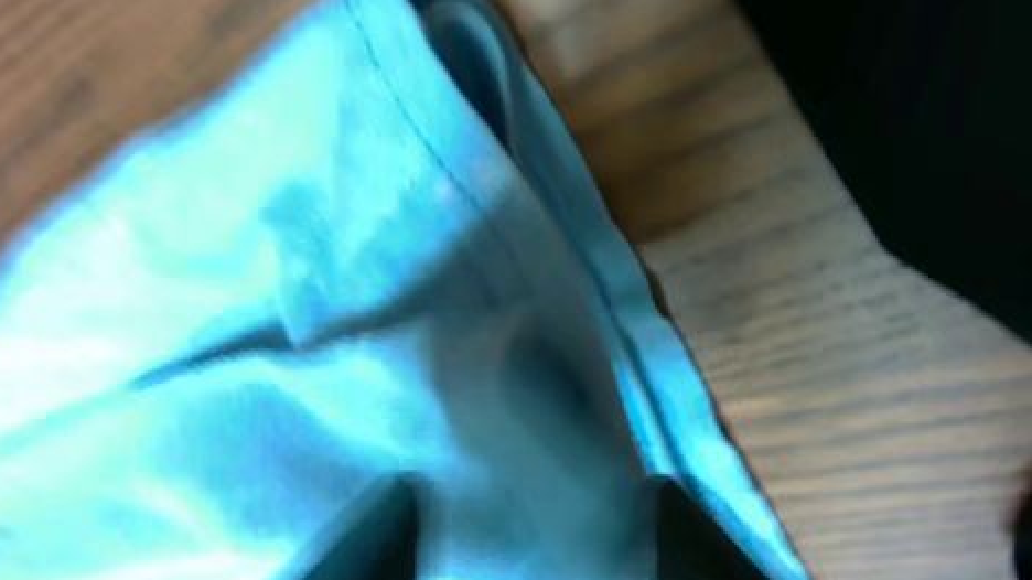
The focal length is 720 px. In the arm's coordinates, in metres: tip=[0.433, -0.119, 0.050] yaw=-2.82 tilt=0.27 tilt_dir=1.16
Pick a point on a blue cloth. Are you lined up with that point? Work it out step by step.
Blue cloth: pixel (166, 362)
Going straight down, the gripper lands at: (575, 316)
Offset right in the picture ≈ -0.099 m
Offset up in the picture ≈ -0.038 m
Picture right, in the arm's axes = (cos(yaw), sin(yaw)) = (cos(-2.82), sin(-2.82)) = (-0.949, -0.316)
Picture up, in the arm's axes = (-sin(yaw), cos(yaw)) = (0.316, -0.949)
Move = offset right × picture right + offset up × picture up = -0.099 × (-0.949, -0.316) + (-0.038) × (0.316, -0.949) = (0.082, 0.067) m
Target = tip + move = (0.433, -0.119) + (0.082, 0.067) = (0.515, -0.052) m
Distance to move = √(0.082² + 0.067²) = 0.106 m
Lined up (within 0.02 m)? 0.106 ≥ 0.02, so no
